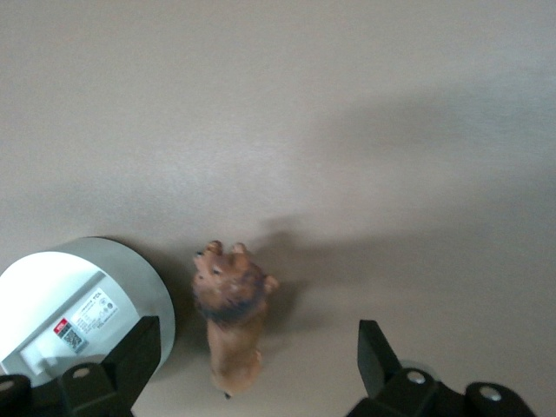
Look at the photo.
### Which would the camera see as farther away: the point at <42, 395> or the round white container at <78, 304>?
the round white container at <78, 304>

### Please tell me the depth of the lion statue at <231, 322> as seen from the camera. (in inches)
about 6.2 in

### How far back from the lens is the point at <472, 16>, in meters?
about 0.179 m

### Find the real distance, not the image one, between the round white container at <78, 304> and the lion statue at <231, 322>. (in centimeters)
about 12.7 cm

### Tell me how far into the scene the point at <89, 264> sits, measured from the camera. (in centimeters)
about 20.3 cm

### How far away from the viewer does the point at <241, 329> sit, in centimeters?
about 16.4 cm

